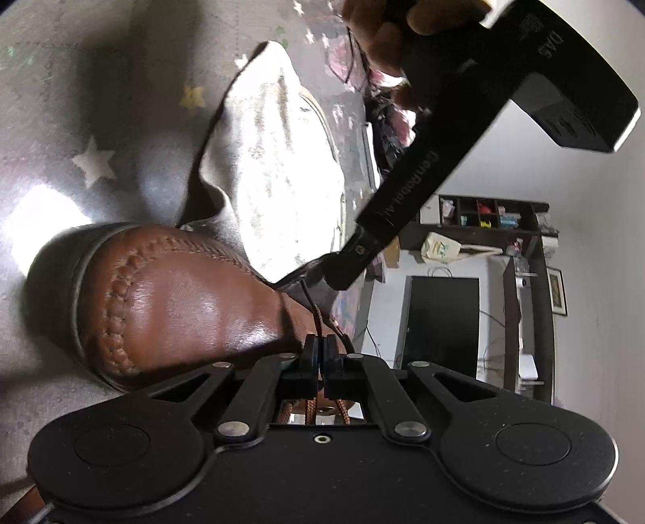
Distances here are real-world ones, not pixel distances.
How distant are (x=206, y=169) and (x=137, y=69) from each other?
78 mm

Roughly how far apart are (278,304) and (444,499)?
0.430ft

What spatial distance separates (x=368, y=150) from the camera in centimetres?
59.3

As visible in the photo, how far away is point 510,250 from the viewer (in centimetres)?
232.3

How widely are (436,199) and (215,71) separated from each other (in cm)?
266.9

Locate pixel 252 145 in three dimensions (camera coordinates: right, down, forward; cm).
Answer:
(-5.5, -9.5, 21.5)

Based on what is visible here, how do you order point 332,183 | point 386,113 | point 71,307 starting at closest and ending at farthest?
point 71,307 < point 332,183 < point 386,113

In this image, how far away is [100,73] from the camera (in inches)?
3.43

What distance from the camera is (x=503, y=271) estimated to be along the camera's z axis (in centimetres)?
238.6

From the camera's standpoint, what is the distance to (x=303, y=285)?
0.180m

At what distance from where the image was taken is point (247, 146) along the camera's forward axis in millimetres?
209

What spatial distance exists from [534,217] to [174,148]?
115.03 inches

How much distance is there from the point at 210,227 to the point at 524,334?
2.608m

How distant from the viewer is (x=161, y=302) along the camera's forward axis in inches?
3.71

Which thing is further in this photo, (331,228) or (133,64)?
(331,228)

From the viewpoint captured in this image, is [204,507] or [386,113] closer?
[204,507]

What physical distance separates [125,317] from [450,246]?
2.696 meters

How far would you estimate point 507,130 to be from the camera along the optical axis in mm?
1810

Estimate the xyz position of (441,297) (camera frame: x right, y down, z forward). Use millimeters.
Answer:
(1002, 243, 2422)

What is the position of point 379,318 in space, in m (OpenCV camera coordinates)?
(0.479, 0.429, 2.537)

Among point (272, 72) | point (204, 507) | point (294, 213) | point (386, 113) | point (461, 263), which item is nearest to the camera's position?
point (204, 507)

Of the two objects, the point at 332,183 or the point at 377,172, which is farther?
the point at 377,172

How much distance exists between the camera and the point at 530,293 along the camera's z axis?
7.144 feet
